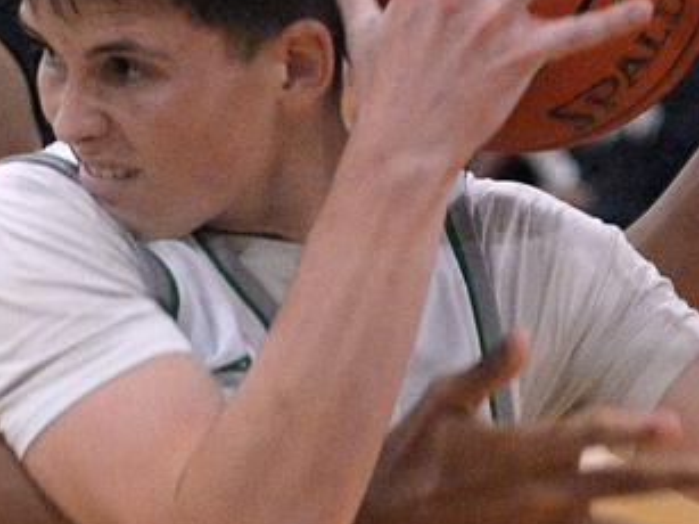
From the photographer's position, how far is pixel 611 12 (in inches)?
124

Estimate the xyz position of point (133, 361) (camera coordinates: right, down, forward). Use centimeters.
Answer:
(-13, 6, 327)

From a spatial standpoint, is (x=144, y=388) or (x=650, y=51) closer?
(x=144, y=388)

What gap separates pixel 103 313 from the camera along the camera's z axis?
3.32 metres

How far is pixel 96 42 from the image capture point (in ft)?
11.0

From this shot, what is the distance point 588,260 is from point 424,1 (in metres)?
0.72

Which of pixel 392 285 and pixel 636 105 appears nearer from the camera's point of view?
pixel 392 285

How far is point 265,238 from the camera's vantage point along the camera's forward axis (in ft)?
11.8

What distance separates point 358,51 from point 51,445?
1.12ft

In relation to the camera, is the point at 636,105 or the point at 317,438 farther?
the point at 636,105

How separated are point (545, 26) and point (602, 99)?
68cm

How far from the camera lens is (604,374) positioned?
12.4 feet

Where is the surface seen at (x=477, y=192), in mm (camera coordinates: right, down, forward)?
(90, -49, 3873)

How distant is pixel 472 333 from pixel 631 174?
15.3 m

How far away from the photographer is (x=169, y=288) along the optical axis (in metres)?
3.46

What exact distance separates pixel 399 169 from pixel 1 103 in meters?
0.99

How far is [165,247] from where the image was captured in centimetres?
353

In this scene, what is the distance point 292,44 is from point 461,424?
0.93 feet

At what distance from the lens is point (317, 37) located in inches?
135

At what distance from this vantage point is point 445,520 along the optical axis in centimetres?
329

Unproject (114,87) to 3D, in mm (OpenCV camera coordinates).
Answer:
(-145, -108, 3396)
